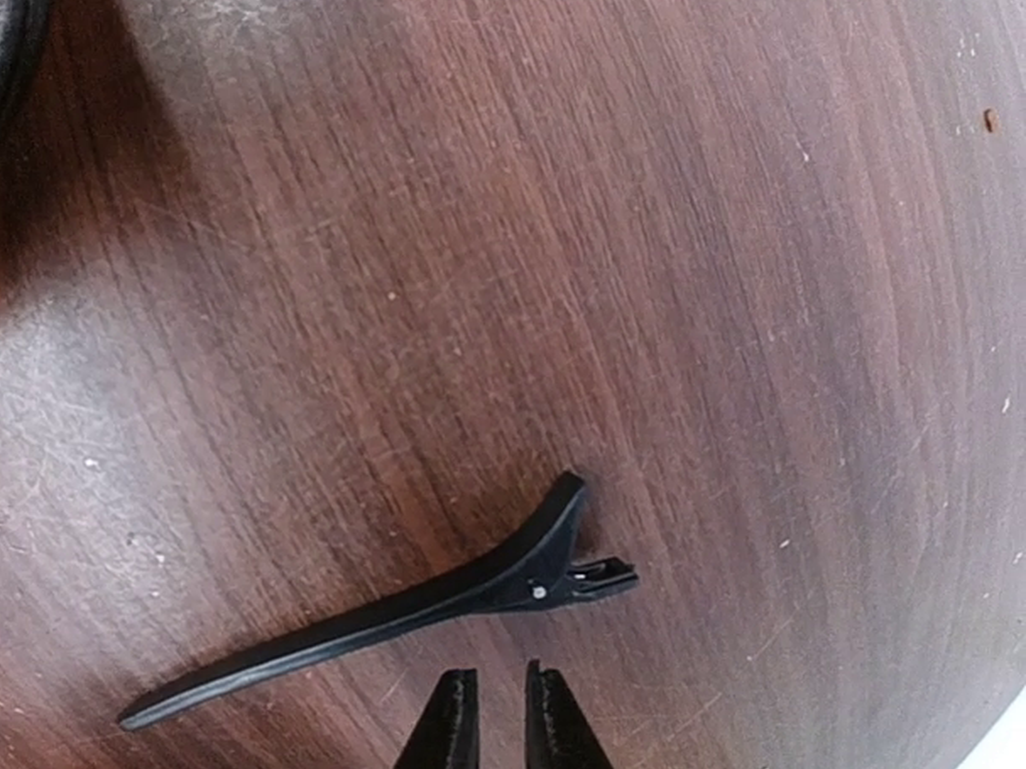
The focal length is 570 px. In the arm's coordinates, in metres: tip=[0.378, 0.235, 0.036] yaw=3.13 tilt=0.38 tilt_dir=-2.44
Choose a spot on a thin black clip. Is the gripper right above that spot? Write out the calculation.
Thin black clip: pixel (528, 575)
Going straight down, the gripper lands at: (469, 626)
Gap right in the picture ≈ 0.013 m
Gap up in the picture ≈ 0.012 m
Picture right, in the arm's axes = (cos(yaw), sin(yaw)) = (cos(3.13), sin(3.13)) = (-1.000, 0.012)
Picture up, in the arm's axes = (-sin(yaw), cos(yaw)) = (-0.012, -1.000)
Move = gap right · picture right + gap up · picture up = 0.013 · (-1.000, 0.012) + 0.012 · (-0.012, -1.000) = (-0.013, -0.012) m
Target = tip + move = (0.378, 0.235) + (-0.013, -0.012) = (0.365, 0.223) m
Length of the move = √((-0.013)² + (-0.012)²) = 0.018 m
Lined up (within 0.02 m)? 0.018 < 0.02, so yes
